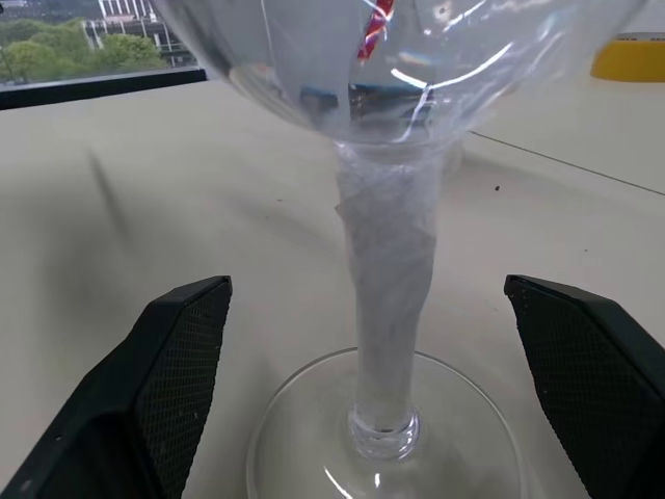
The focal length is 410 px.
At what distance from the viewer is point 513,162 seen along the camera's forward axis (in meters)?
0.279

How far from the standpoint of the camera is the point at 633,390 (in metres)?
0.061

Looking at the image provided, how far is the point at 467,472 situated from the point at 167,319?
8.2cm

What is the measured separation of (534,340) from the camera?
0.088 meters

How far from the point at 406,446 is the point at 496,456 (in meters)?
0.023

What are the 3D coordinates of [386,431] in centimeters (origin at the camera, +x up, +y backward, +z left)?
(-4.9, -10.9, -1.5)

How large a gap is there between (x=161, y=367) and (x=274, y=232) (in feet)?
0.524

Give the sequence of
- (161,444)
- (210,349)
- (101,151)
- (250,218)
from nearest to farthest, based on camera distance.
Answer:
(161,444) → (210,349) → (250,218) → (101,151)

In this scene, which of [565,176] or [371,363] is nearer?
[371,363]

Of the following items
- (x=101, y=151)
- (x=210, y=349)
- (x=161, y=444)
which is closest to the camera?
(x=161, y=444)

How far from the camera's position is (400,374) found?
0.347ft

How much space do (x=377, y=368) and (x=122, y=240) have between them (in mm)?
177

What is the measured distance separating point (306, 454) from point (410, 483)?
2.8 cm

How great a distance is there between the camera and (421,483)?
101mm

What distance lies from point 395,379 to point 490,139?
26.7 cm

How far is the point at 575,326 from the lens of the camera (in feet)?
0.241

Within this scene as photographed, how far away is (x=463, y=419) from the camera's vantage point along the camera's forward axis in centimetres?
11.0

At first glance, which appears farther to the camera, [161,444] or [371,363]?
[371,363]

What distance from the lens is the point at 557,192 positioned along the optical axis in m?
0.237

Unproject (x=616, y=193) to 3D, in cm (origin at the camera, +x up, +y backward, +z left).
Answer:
(3.2, -23.2, -16.5)

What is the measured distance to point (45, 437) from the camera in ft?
0.185

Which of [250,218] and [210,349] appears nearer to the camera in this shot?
[210,349]

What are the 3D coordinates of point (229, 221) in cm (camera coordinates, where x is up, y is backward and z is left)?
(1.6, -23.4, 5.6)
